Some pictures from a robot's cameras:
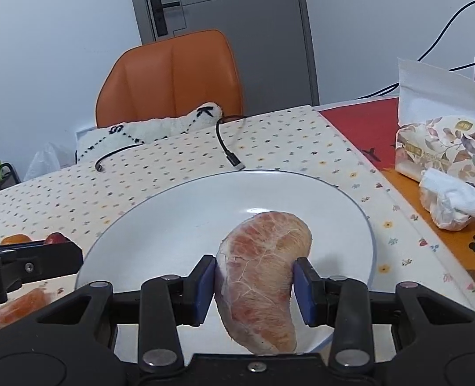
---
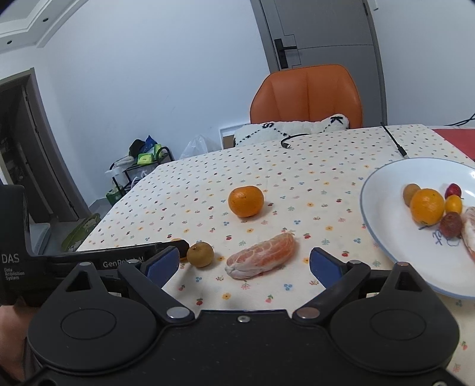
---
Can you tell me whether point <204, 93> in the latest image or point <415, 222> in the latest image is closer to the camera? Point <415, 222> in the latest image
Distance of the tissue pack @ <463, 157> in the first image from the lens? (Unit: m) 0.233 m
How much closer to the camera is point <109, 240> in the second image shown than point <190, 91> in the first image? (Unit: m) 0.591 m
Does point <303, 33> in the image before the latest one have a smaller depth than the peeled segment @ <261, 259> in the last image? No
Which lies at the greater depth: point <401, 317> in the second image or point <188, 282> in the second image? Point <188, 282> in the second image
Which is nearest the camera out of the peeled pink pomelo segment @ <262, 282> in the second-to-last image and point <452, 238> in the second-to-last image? The peeled pink pomelo segment @ <262, 282> in the second-to-last image
